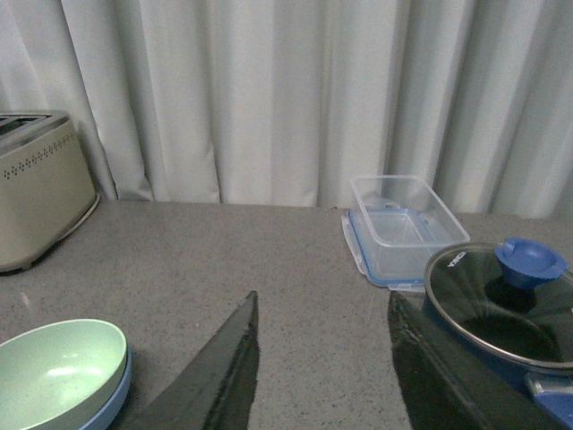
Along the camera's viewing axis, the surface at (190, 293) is 49cm out.
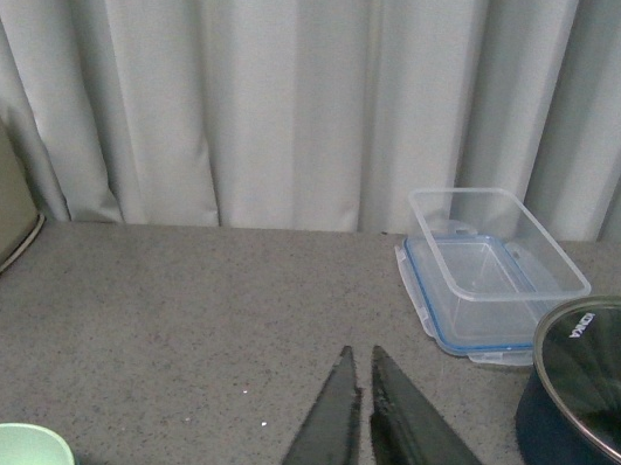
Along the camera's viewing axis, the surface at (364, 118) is 57cm out.
